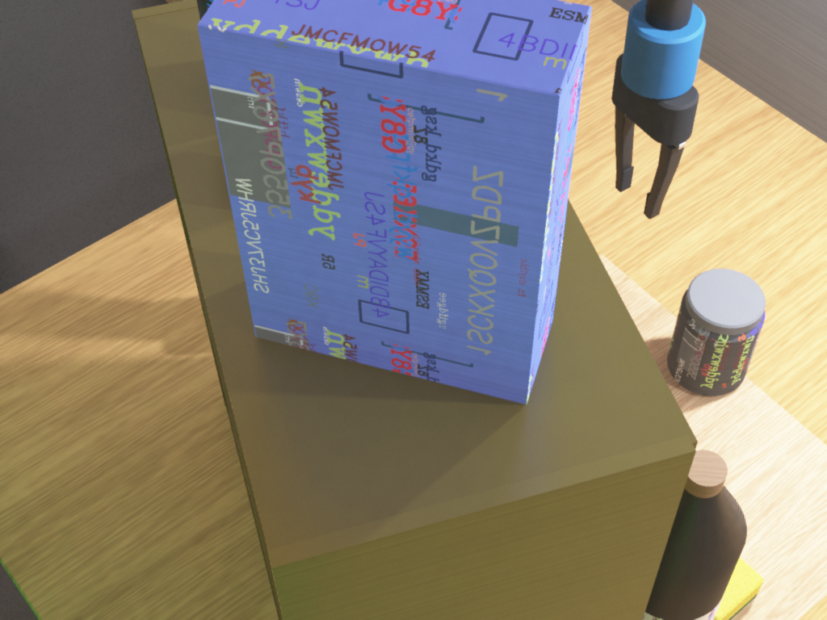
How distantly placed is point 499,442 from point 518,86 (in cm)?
22.3

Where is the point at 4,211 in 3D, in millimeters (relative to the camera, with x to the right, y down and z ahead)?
(-790, -191, 2336)

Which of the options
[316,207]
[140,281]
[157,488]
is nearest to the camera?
[316,207]

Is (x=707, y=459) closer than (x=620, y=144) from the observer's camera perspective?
Yes

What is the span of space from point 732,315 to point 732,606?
0.914 ft

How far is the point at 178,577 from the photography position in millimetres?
1139

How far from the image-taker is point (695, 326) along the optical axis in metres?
1.19

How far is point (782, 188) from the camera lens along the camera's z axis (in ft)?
4.75

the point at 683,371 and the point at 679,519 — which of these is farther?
the point at 683,371

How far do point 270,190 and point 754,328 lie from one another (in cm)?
72.7

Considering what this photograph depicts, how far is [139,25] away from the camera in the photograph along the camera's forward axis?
0.87 meters

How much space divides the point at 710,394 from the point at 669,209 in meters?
0.27

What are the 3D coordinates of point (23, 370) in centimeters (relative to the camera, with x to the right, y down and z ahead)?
(-41.7, 6.5, 129.2)

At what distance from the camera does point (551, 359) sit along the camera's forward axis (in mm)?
678

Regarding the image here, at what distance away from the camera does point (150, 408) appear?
1259mm

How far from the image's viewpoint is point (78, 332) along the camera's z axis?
1324mm

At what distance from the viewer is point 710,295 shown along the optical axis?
46.93 inches
